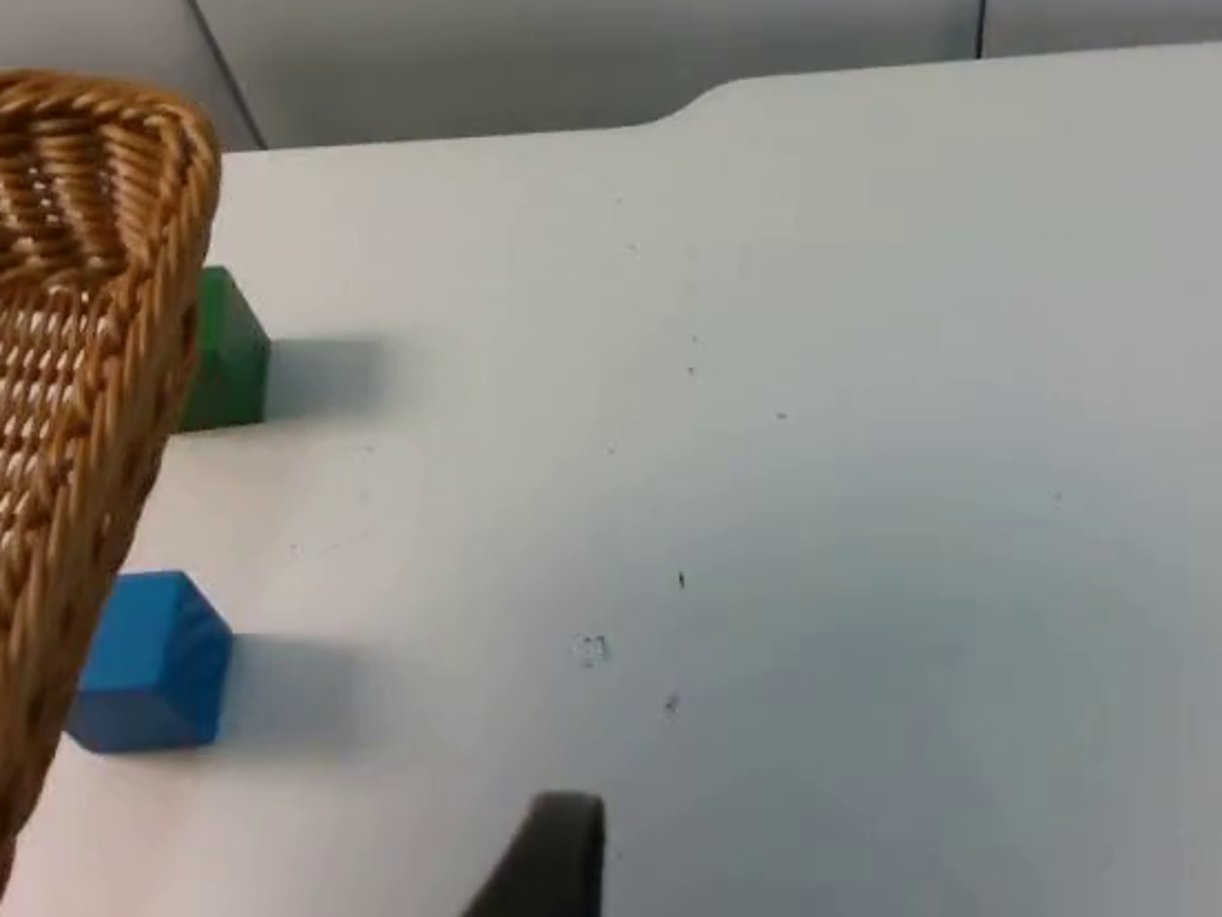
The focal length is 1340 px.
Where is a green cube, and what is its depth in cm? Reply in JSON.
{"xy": [226, 357], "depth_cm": 57.9}
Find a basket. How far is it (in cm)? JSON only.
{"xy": [38, 384], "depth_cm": 37.2}
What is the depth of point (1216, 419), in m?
0.550
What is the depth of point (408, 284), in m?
0.645
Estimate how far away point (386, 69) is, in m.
0.743
